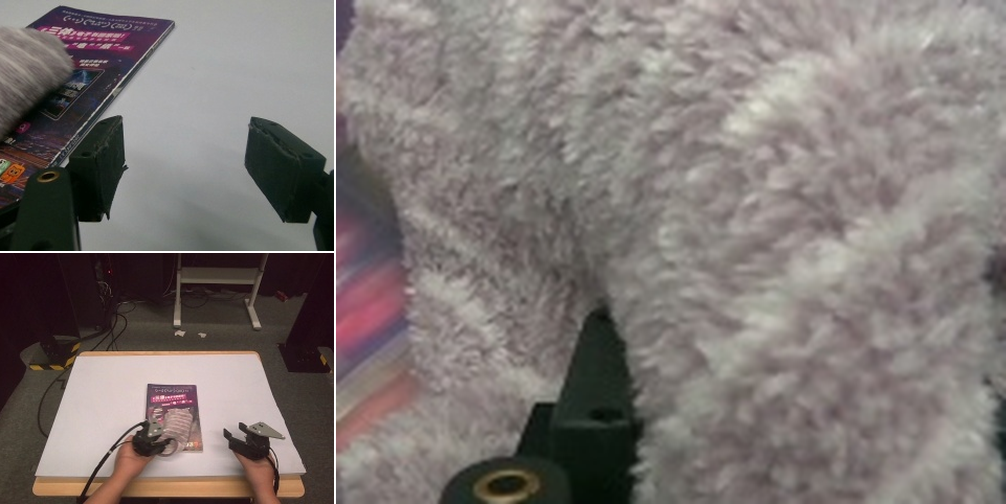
point-to-point distance the sock seen at x=761, y=248–the point at x=551, y=299 = 4.4 centimeters
the sock seen at x=761, y=248 depth estimate = 6.4 centimeters
depth excess of the point at x=337, y=135 over the point at x=529, y=1 = 6.3 centimeters
closer to camera (the point at x=544, y=320 vs the point at x=906, y=277) = the point at x=906, y=277
